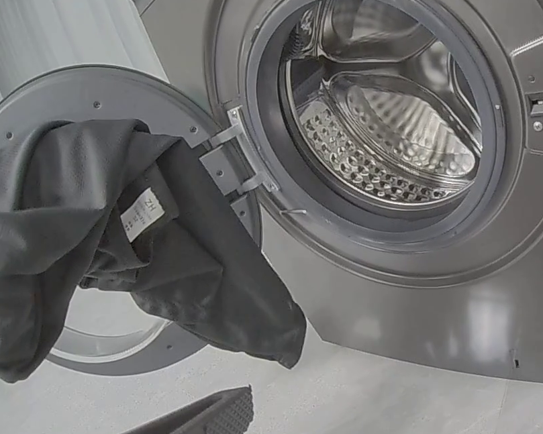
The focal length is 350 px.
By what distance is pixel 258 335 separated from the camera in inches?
11.99

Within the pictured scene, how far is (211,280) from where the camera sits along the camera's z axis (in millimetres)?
282

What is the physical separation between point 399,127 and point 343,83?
150mm

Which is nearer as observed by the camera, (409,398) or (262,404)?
(409,398)

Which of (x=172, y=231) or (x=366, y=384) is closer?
(x=172, y=231)

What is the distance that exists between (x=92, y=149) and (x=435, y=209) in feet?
1.279

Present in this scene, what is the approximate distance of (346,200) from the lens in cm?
52.0

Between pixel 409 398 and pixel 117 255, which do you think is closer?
pixel 117 255

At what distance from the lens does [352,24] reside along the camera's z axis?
60.6 cm

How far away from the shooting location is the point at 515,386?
1.439 feet

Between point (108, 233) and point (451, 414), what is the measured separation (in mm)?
554

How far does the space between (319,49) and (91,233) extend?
0.610 m

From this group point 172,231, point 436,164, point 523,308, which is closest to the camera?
point 172,231

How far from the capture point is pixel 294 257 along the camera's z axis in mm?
606

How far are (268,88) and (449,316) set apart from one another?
1.321 ft

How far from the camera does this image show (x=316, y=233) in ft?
1.763

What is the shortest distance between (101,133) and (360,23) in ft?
1.774

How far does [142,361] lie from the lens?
537 mm

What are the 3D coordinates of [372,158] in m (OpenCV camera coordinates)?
(0.200, -0.121, 0.690)

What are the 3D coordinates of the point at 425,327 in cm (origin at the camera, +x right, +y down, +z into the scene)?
(22.8, 17.4, 48.8)

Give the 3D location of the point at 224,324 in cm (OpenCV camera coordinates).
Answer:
(-4.2, 8.8, 29.6)

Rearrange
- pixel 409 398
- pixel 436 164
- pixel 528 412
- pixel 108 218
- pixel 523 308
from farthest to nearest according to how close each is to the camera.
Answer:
pixel 436 164 → pixel 409 398 → pixel 528 412 → pixel 523 308 → pixel 108 218

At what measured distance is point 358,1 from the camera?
572 millimetres
